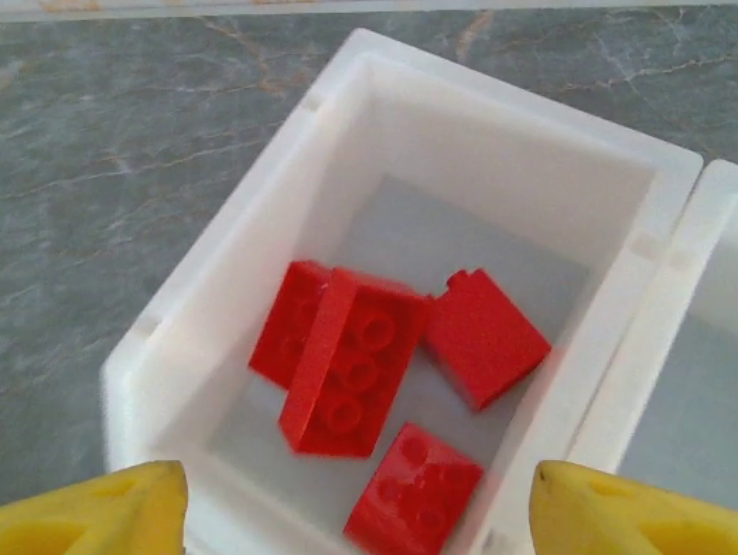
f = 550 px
Distance to the point at (675,138) exceeds distance to the containers near (218,249) by how much?
0.083 m more distance.

Let me check the distance from the containers near (218,249) to the point at (675,138).
About 0.210 m.

Judging by depth only, is the point at (392,217) nearer to the viewer than the point at (282,264)? True or false?
false

i need the depth for the point at (525,160)
It's about 0.189 m away.

